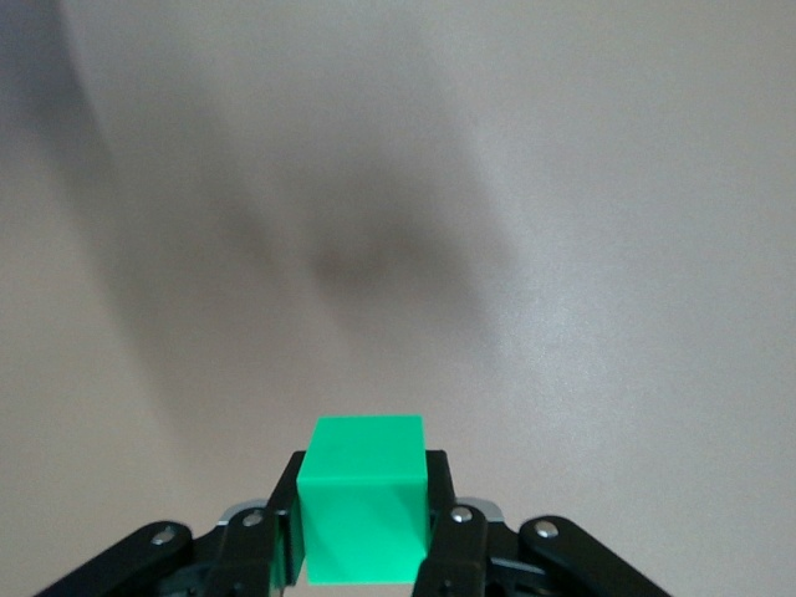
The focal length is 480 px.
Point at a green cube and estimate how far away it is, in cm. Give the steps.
Location: (363, 475)
Edge pixels: (300, 501), (427, 498)
Size in the image = sqrt((427 - 300)^2 + (501 - 498)^2) = 127 px
True size: about 3.3 cm
Depth = focal length * true size / size in the image = 480 * 3.3 / 127 = 12.5 cm
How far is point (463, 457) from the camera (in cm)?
32.1
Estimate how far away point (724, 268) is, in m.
0.28
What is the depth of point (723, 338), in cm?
28.6
